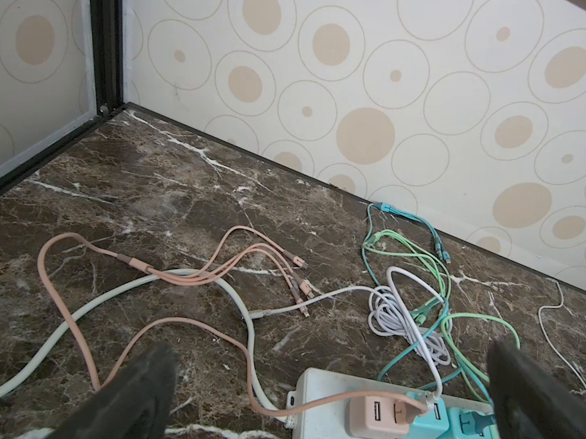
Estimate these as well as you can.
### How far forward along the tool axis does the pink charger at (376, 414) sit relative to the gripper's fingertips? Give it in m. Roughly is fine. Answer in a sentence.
Projected onto the approach axis, the distance from the fingertips to the pink charger at (376, 414) comes to 0.09m.

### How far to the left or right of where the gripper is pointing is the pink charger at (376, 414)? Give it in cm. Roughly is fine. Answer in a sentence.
The lateral move that lines the hand up with the pink charger at (376, 414) is 4cm right.

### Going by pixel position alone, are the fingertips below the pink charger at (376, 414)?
No.

